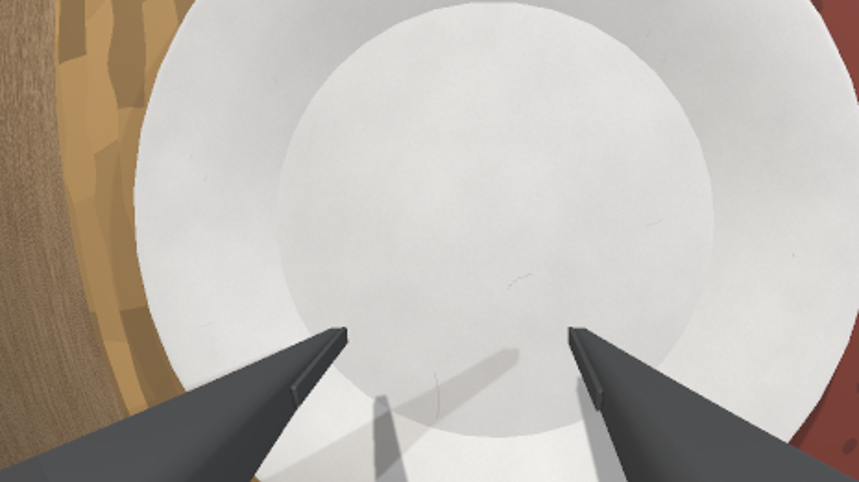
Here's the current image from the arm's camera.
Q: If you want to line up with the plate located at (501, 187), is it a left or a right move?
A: right
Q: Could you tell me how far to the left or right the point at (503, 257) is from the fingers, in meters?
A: right by 0.013 meters
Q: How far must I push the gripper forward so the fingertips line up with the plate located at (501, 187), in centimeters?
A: 1.4 centimeters
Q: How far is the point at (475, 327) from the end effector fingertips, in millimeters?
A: 15 millimeters
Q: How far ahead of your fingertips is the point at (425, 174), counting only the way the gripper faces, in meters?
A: 0.015 meters
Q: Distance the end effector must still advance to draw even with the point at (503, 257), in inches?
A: 0.5 inches
